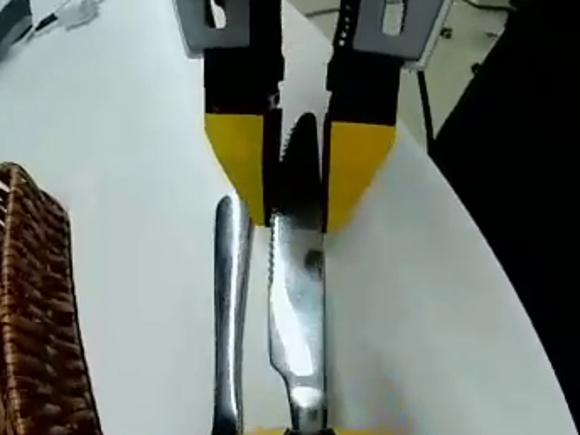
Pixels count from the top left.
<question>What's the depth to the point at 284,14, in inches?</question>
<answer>11.4</answer>
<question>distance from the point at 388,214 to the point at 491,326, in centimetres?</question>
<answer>7.4</answer>
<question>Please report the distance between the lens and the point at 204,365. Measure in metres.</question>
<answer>0.143</answer>
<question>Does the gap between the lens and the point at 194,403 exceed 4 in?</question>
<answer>Yep</answer>
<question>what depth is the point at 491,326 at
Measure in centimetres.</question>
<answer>13.9</answer>
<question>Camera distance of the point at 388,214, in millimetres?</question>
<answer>173</answer>
